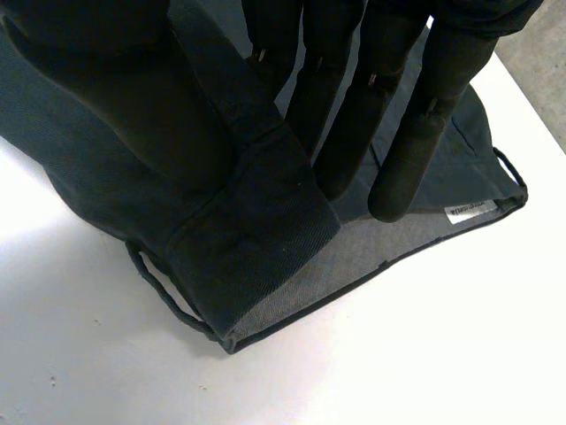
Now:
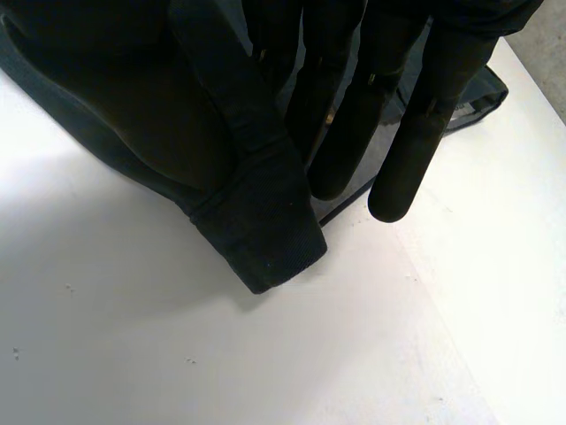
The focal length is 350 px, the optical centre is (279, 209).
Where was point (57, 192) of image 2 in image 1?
[88, 235]
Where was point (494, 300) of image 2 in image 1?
[485, 328]
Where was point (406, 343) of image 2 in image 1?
[398, 370]
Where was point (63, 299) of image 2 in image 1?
[92, 332]
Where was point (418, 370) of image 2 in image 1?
[409, 396]
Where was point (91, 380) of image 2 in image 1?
[116, 404]
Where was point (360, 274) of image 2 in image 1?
[356, 304]
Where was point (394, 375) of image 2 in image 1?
[387, 401]
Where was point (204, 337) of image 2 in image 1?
[214, 366]
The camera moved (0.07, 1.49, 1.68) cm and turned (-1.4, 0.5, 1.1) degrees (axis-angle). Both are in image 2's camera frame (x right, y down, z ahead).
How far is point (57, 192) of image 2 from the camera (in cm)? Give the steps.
Match in image 1: (88, 235)
Lens distortion: small
Corrected for the turn = (88, 235) rotated by (1.4, -0.5, -1.1) degrees = (85, 230)
Shift in y = 230 - 192 = 38 px
Pixels from centre = 230 - 209 = 21 px
Depth = (focal length · move down - pixels from centre · move ahead) / shift = (350 · 1.49 - 21 · 1.68) / 38 = (521.5 - 35.28) / 38 = 486.22 / 38 = 12.8 cm
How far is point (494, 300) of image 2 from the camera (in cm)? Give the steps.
Match in image 1: (485, 328)
Lens distortion: small
Corrected for the turn = (485, 328) rotated by (1.4, -0.5, -1.1) degrees = (481, 314)
Shift in y = 314 - 300 = 14 px
Pixels from centre = 314 - 209 = 105 px
Depth = (focal length · move down - pixels from centre · move ahead) / shift = (350 · 1.49 - 105 · 1.68) / 14 = (521.5 - 176.4) / 14 = 345.1 / 14 = 24.7 cm
